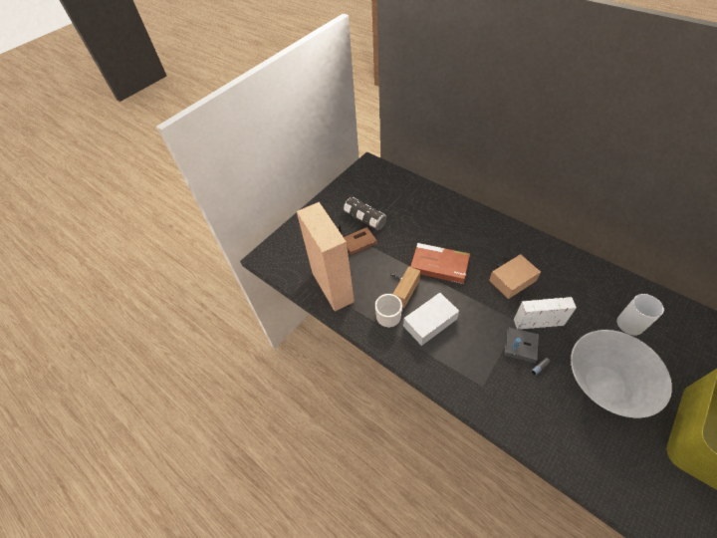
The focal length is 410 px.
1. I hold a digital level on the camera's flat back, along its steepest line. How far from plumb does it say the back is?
about 54°
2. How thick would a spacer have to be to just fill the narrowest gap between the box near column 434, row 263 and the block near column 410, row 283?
about 1.5 cm
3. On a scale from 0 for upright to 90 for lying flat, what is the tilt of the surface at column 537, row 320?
about 0°
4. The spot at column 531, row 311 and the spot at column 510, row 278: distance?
about 13.5 cm
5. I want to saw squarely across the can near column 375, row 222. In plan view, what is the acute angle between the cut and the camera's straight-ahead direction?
about 39°
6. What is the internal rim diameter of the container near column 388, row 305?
about 6.1 cm
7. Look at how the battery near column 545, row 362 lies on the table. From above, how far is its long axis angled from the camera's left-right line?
about 37°
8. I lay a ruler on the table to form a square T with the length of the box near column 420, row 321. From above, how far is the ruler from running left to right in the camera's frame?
about 58°
